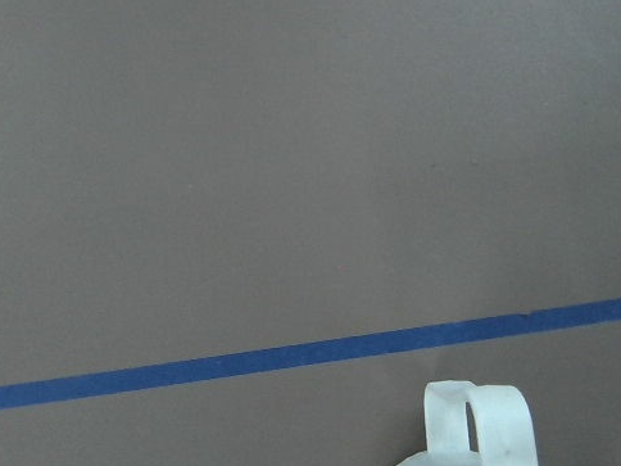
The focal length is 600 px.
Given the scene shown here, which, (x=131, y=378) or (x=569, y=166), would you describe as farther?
(x=569, y=166)

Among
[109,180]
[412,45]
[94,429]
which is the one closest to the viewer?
[94,429]

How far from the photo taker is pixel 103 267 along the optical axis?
0.922 feet

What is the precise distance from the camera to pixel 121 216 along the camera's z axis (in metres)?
0.286

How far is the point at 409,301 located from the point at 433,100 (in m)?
0.103

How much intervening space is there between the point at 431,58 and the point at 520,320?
0.139m

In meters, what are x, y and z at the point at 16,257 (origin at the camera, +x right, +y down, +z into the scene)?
(-0.140, 0.012, 0.280)

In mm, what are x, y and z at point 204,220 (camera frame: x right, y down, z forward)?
(-51, -6, 288)

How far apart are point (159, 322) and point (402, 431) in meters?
0.122

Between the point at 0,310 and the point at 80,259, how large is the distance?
1.67 inches

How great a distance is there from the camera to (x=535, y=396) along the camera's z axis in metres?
0.281

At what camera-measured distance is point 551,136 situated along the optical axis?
1.003 feet

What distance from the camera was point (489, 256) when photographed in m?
0.292

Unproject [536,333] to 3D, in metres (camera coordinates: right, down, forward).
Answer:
(0.107, 0.047, 0.287)

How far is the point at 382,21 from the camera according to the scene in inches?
12.30

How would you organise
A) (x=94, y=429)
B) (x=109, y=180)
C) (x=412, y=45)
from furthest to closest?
(x=412, y=45), (x=109, y=180), (x=94, y=429)

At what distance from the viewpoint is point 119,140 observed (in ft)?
0.960

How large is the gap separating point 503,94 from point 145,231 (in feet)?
0.635

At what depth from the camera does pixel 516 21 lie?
31.7 cm

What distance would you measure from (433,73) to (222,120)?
111mm

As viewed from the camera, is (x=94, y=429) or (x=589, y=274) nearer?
(x=94, y=429)

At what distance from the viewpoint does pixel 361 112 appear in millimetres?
302
